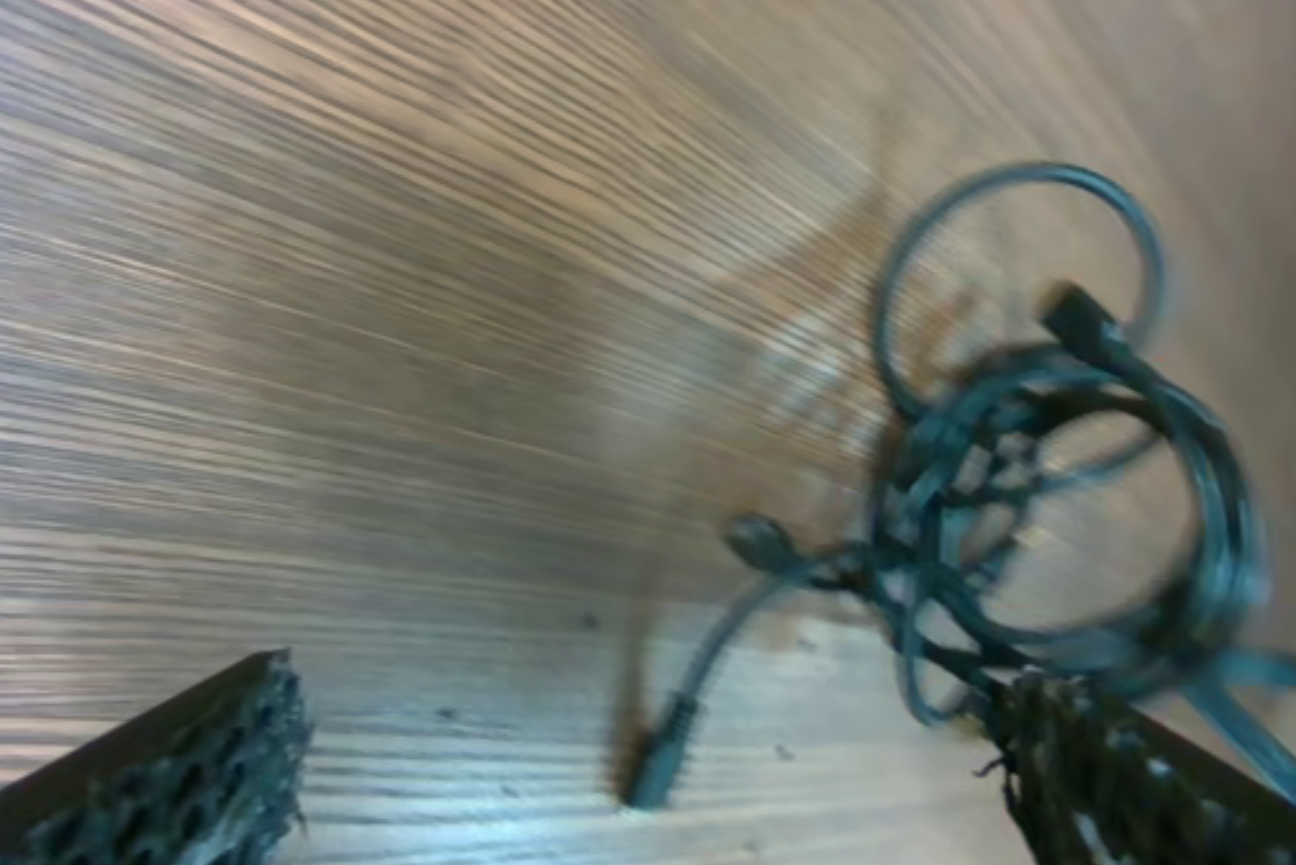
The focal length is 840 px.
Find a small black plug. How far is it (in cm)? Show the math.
Location: (663, 753)
Edges: (643, 809), (684, 695)
Span in pixels = sqrt((684 - 643)**2 + (809 - 695)**2) = 121 px
Real span ~ 3.6 cm
Depth = focal length * real span / span in pixels = 840 * 3.6 / 121 = 25.0 cm
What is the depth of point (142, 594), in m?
0.156
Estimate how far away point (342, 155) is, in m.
0.159
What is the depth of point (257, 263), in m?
0.155
